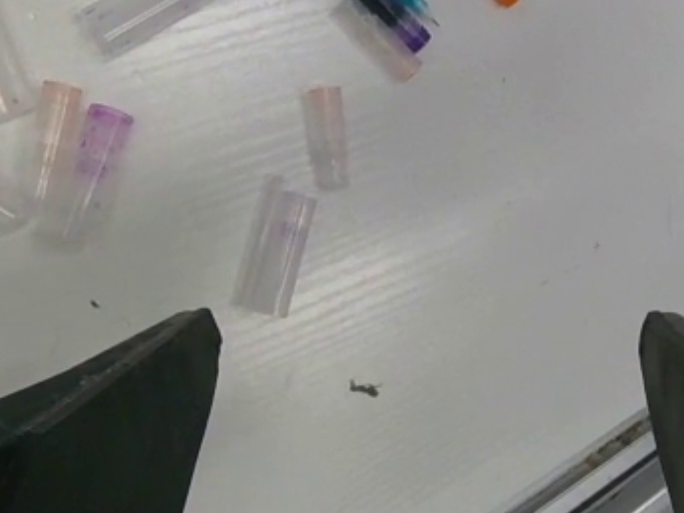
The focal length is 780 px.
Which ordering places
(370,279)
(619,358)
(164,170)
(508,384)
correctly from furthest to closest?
(619,358) → (508,384) → (370,279) → (164,170)

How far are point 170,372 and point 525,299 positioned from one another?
0.192 meters

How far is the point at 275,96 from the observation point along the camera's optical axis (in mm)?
252

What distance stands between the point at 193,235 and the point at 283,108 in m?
0.049

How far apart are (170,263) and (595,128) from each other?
0.569 feet

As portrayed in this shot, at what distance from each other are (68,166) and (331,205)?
3.14 inches

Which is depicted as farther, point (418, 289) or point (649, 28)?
point (649, 28)

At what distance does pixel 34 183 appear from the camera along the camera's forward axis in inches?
8.97

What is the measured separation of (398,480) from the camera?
0.281 metres

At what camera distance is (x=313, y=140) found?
0.258 metres

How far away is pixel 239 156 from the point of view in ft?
0.819

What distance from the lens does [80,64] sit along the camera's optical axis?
23.0 cm

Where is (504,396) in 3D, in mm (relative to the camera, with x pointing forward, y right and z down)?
(297, 63, 54)

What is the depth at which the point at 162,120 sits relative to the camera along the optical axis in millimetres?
240

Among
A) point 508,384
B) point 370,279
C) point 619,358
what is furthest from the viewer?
point 619,358

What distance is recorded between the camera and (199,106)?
0.243m

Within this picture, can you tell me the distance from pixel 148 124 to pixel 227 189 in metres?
0.030

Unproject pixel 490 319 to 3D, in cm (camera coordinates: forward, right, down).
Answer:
(29.1, 5.7, 2.4)

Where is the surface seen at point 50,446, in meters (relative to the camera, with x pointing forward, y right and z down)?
(0.097, -0.034, 0.022)

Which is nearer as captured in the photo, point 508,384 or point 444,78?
point 444,78

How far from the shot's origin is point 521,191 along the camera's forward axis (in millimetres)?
293

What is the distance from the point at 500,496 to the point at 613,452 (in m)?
0.060

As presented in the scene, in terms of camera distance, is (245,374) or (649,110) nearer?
(245,374)
